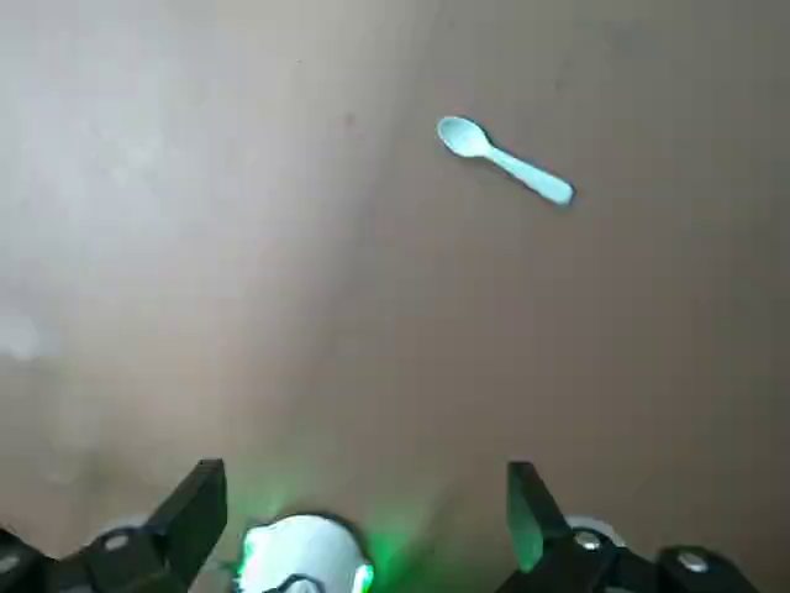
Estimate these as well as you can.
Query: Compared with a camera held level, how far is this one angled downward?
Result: 71°
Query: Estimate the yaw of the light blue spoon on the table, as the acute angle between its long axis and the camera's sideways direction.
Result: 30°
